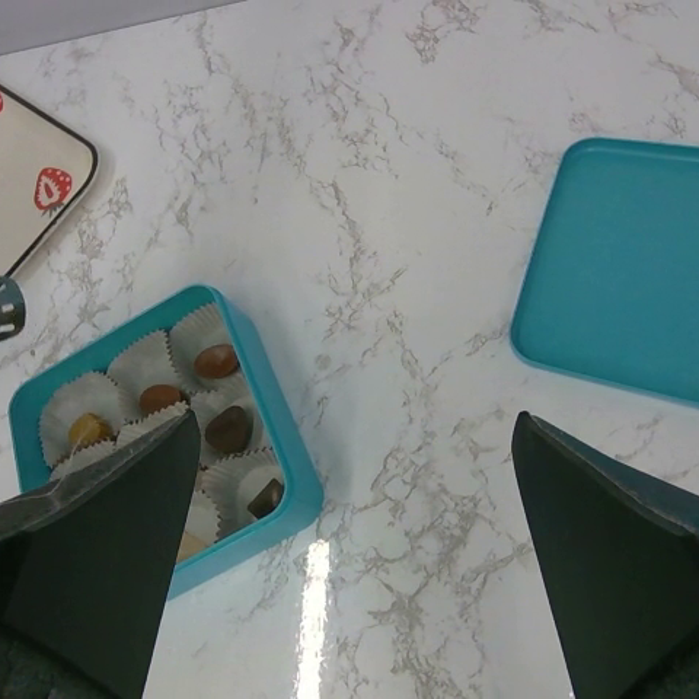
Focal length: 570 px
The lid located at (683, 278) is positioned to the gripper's right.
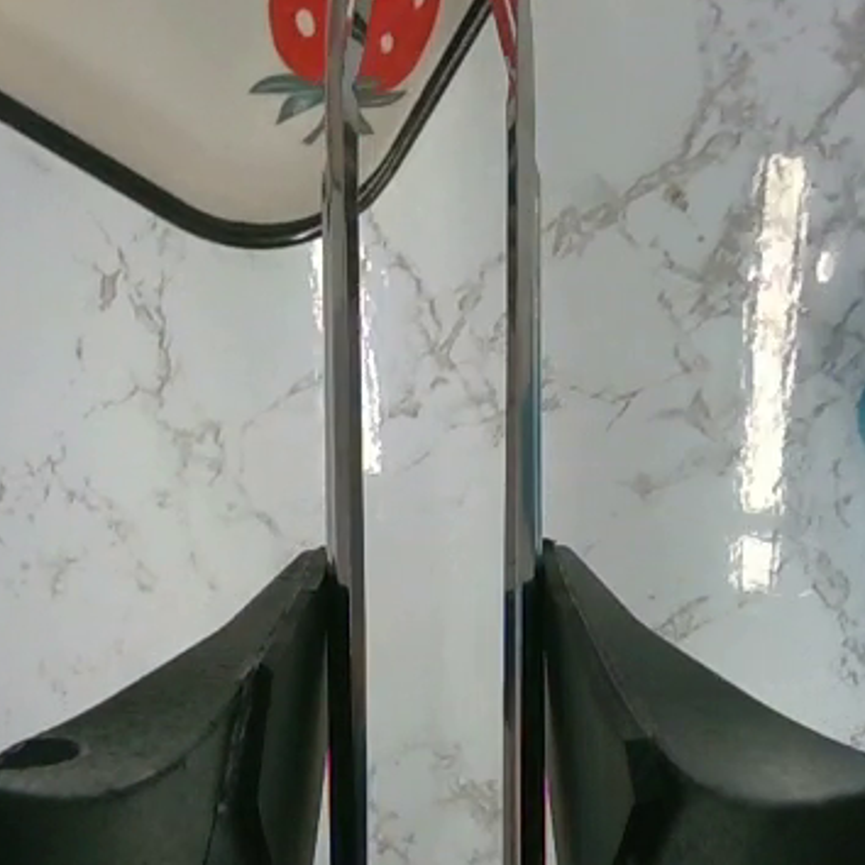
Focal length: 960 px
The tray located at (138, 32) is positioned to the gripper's left.
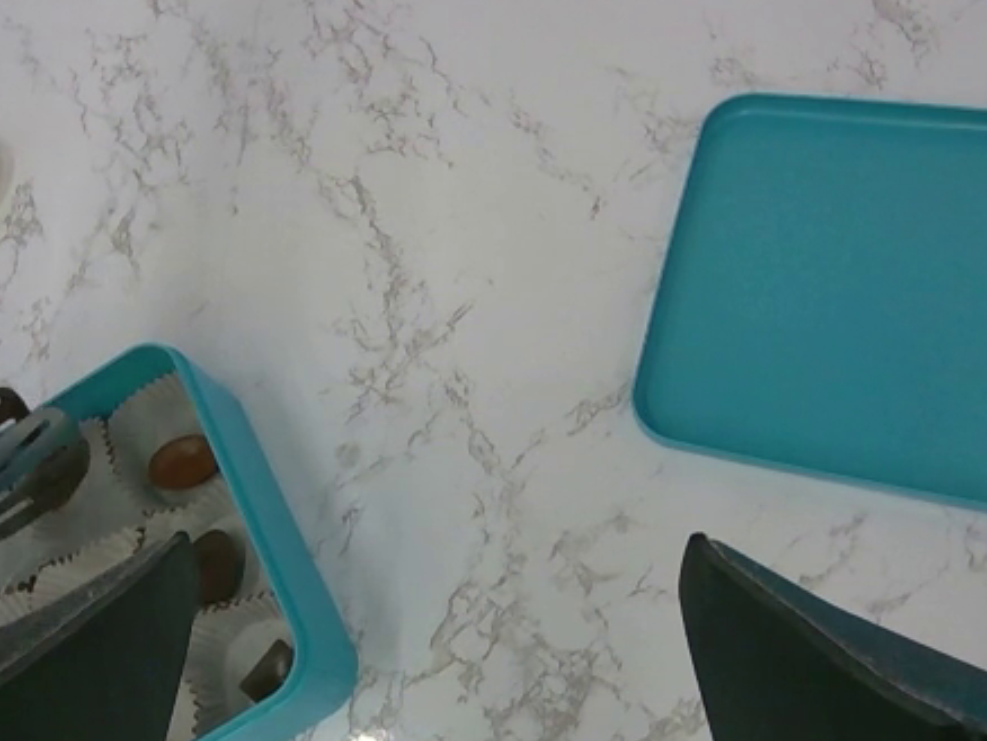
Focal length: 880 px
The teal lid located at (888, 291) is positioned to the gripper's right.
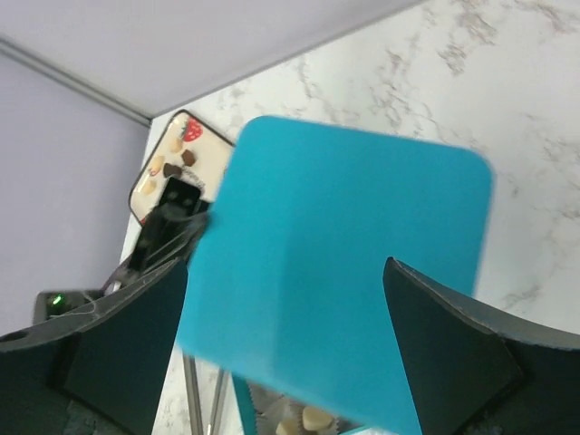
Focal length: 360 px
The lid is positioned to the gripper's right.
